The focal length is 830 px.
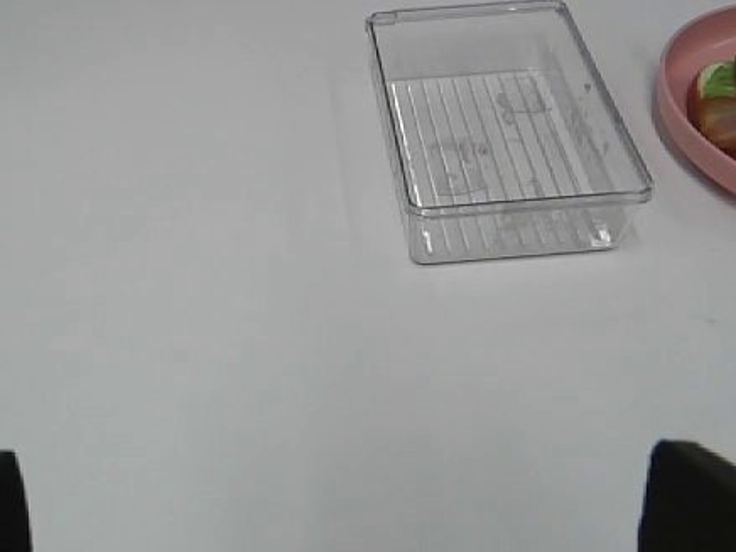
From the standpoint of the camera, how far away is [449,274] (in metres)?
0.474

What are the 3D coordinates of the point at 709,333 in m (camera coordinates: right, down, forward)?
(0.181, 0.030, 0.452)

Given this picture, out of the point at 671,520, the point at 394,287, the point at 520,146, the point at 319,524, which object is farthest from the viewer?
the point at 520,146

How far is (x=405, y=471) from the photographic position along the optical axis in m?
0.392

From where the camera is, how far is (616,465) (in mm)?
398

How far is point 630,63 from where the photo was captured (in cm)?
60.8

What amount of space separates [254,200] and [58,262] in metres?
0.120

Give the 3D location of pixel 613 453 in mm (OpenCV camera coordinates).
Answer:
(116, 84, 402)

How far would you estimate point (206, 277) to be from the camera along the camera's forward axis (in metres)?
0.468

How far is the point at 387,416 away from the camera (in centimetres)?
41.2

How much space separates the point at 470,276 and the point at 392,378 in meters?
0.084

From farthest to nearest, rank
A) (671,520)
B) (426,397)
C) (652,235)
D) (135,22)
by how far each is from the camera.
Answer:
(135,22)
(652,235)
(426,397)
(671,520)

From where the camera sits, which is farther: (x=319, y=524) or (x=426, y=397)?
(x=426, y=397)

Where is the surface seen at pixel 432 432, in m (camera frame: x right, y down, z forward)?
(0.032, 0.076, 0.406)

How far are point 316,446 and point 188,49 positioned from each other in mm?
343

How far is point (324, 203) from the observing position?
1.670ft

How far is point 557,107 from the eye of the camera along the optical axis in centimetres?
57.3

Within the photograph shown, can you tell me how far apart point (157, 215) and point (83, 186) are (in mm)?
56

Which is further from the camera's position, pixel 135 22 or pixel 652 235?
pixel 135 22

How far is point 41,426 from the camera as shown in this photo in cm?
40.3

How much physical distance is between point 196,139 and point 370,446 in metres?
0.253

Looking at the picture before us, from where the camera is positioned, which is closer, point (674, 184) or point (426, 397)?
point (426, 397)

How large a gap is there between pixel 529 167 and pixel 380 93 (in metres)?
0.118
